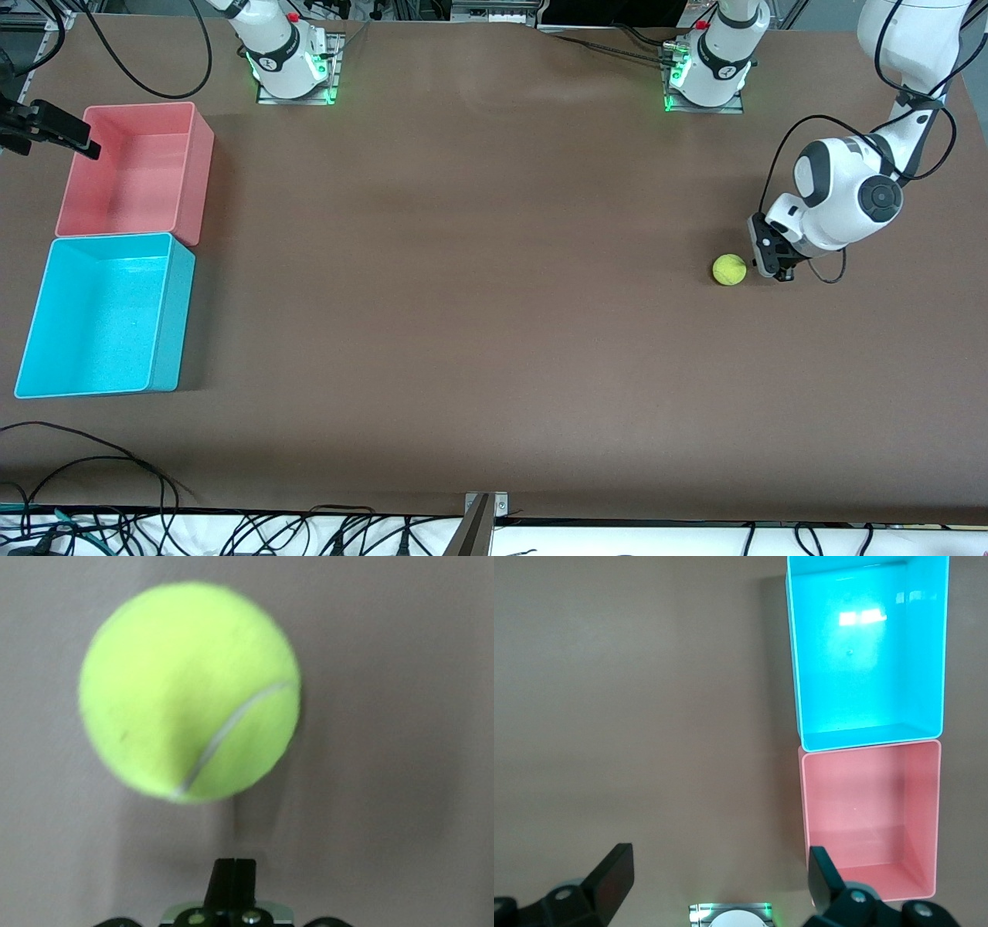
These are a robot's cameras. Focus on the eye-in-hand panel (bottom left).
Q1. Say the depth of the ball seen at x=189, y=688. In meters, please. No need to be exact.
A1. 0.12

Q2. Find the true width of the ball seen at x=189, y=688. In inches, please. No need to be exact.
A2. 3

